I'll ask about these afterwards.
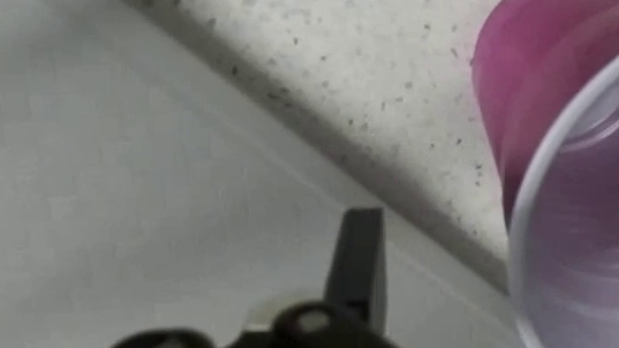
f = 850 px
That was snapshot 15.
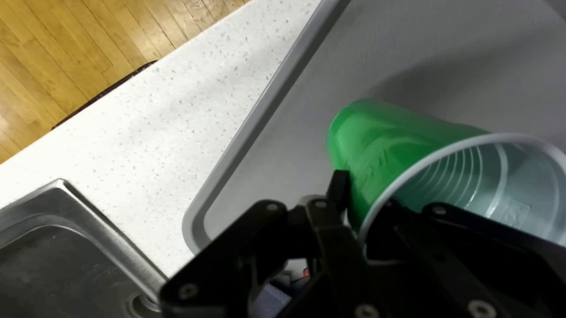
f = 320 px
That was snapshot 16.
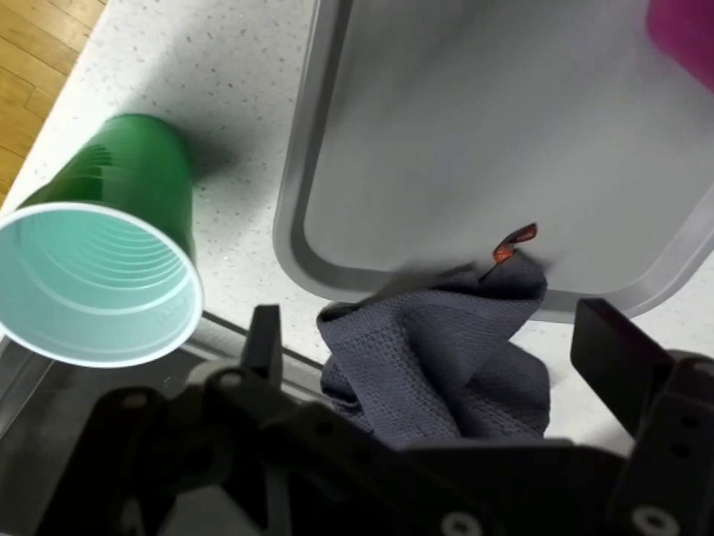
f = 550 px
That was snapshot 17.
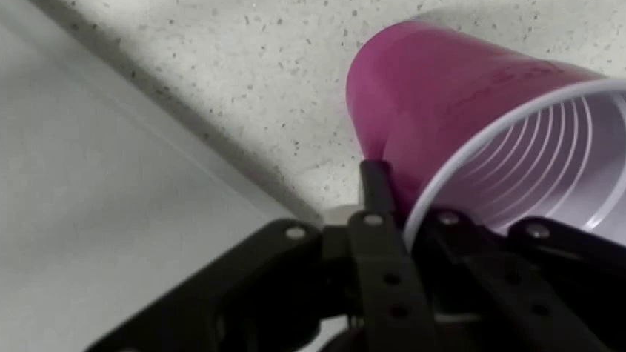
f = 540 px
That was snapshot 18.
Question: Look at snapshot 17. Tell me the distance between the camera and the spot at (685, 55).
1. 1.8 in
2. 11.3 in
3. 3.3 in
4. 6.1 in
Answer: 2

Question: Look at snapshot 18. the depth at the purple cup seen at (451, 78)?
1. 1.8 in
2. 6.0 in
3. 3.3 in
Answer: 2

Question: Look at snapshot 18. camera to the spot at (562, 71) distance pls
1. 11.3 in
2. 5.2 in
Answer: 2

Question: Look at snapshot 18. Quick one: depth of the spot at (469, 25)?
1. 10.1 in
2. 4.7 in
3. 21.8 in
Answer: 1

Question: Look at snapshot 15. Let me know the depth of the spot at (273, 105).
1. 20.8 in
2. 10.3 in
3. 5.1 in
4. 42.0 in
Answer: 2

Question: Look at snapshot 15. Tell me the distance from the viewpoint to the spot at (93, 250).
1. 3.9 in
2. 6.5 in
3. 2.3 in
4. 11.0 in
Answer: 4

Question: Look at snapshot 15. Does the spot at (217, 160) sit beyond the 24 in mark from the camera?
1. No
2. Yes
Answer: 1

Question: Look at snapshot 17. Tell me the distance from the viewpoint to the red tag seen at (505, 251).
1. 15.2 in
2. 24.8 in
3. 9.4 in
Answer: 1

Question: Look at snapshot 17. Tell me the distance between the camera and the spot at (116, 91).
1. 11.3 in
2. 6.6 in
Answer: 1

